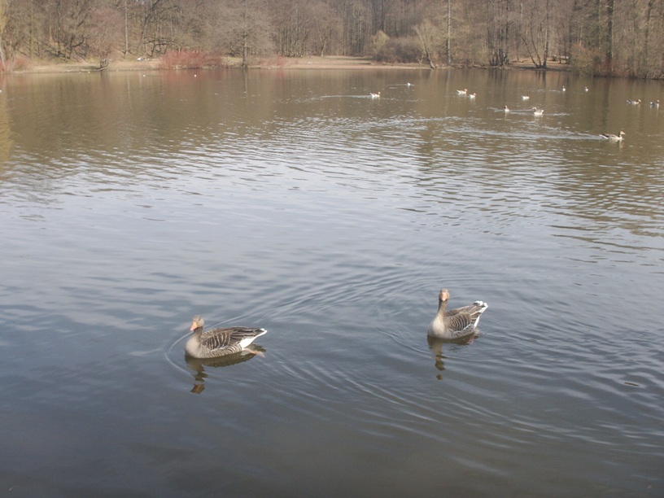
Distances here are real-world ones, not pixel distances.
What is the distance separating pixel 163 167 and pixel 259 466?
18.1 meters

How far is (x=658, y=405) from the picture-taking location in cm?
816

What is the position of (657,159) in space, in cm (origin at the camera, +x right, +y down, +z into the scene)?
(1254, -346, 2522)

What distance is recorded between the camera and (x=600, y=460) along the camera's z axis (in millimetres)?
7160

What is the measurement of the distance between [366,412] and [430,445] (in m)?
0.96

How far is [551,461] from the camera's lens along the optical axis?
7145 millimetres

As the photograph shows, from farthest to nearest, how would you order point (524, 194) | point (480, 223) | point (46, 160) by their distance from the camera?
1. point (46, 160)
2. point (524, 194)
3. point (480, 223)

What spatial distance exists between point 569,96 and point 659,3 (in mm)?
21299

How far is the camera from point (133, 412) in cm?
809

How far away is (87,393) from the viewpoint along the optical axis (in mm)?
8523

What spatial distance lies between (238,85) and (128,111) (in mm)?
23084

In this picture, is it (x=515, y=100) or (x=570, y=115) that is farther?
(x=515, y=100)

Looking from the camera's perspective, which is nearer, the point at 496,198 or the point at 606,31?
the point at 496,198

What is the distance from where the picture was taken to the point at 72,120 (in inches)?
1345

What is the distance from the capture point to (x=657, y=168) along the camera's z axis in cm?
2366

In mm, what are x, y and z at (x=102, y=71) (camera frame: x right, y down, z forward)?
(-26458, -20464, 75438)

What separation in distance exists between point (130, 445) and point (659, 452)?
5.90 metres

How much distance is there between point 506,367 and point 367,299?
3076 mm

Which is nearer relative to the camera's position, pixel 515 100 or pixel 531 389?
pixel 531 389

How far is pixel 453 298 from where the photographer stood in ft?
38.4

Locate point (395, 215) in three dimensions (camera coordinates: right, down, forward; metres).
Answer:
(1.69, -0.90, 17.38)

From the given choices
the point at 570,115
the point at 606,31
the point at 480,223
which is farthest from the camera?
the point at 606,31

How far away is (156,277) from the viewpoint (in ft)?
41.7
